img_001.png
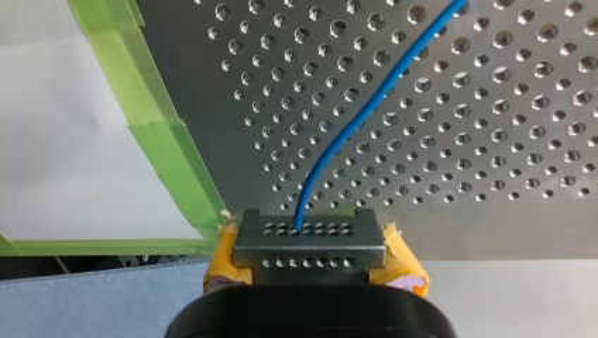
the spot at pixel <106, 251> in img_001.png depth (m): 0.444
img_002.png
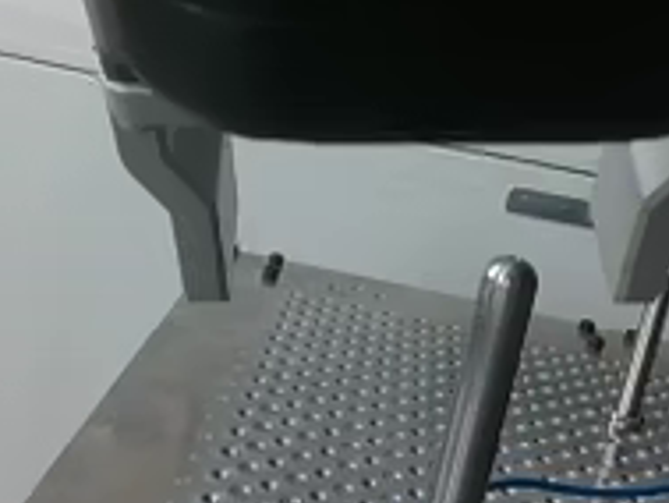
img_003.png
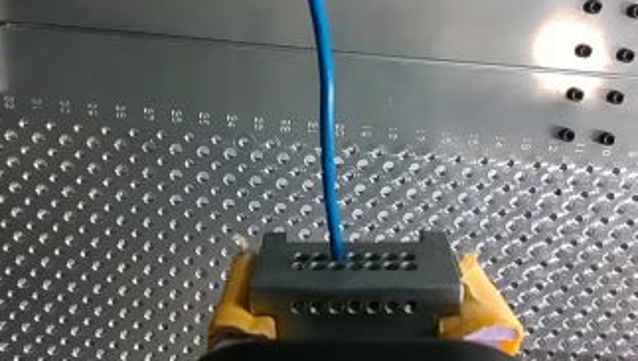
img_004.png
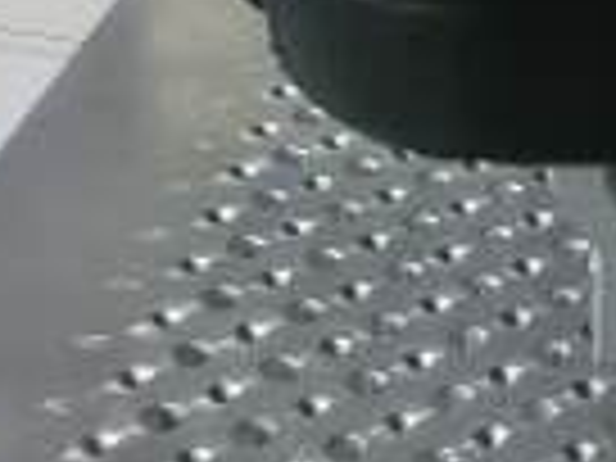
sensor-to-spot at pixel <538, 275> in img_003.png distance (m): 0.468
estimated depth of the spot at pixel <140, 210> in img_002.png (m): 1.165
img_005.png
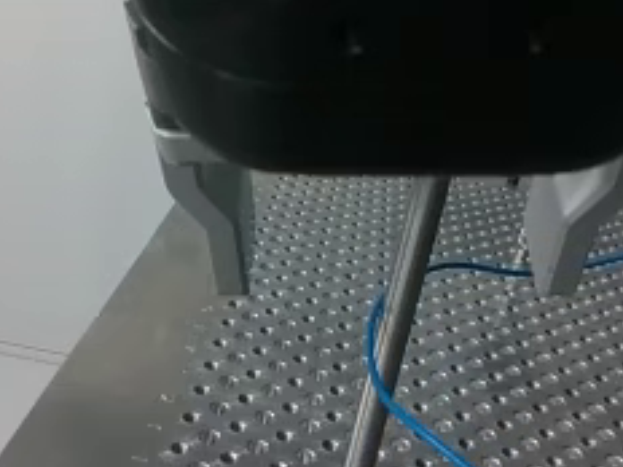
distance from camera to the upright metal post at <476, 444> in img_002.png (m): 0.229
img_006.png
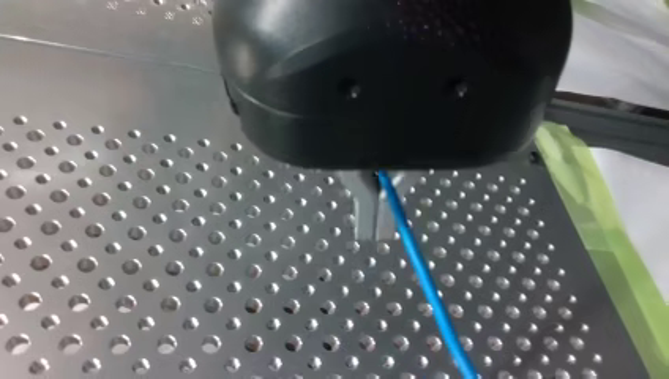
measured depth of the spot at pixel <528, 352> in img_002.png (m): 0.646
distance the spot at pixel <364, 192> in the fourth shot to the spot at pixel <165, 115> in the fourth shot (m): 0.064
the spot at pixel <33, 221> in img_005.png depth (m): 1.319
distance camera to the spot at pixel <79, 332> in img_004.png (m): 0.327
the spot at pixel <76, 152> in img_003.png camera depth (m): 0.453
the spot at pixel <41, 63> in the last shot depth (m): 0.299
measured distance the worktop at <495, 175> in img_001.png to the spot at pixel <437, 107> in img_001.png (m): 0.065
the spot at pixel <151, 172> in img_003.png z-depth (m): 0.458
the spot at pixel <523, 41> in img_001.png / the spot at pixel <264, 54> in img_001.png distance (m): 0.138
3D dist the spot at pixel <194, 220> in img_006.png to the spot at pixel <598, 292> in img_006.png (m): 0.270
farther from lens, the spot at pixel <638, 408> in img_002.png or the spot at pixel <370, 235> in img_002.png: spot at pixel <370, 235> in img_002.png
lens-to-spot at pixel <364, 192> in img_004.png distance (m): 0.368
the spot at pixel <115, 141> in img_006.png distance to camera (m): 0.284
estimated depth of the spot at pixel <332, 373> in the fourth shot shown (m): 0.315
